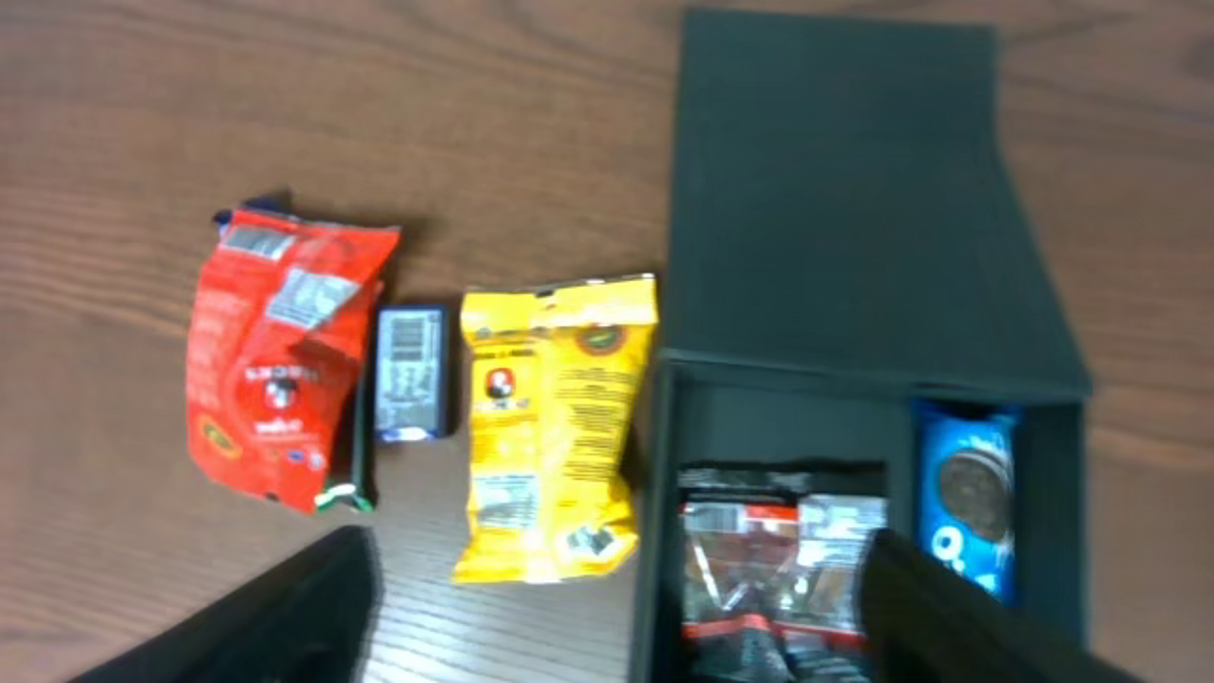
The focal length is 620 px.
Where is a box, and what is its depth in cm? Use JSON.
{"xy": [858, 293], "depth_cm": 30.7}
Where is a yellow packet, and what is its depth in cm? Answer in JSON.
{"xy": [558, 338], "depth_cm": 33.9}
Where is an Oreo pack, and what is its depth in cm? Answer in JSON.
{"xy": [968, 537], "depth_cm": 30.4}
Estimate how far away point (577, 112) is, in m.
0.39
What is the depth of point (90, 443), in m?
0.37
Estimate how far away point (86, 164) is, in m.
0.40
